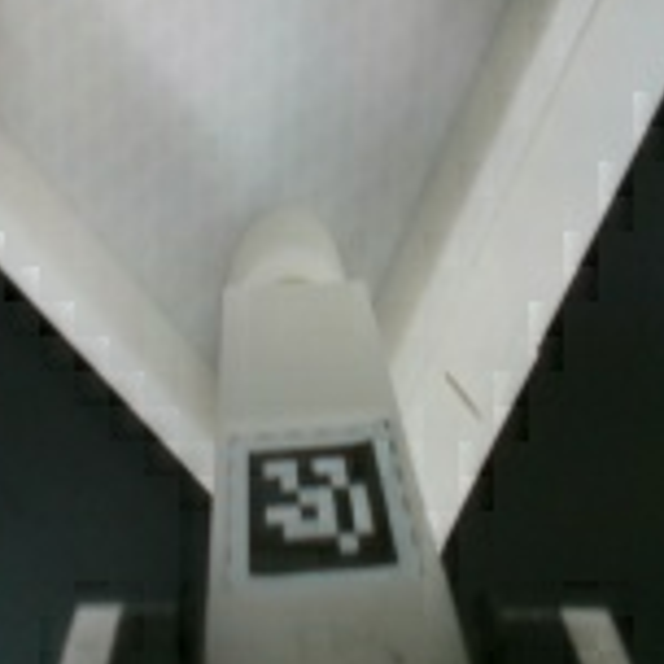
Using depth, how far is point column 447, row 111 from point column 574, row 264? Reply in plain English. roughly 38 mm
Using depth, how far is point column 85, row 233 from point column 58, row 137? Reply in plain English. roughly 15 mm
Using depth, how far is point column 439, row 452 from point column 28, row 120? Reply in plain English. roughly 110 mm
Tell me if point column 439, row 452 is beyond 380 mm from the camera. nope
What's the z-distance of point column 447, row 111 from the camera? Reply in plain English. 179 mm, roughly.
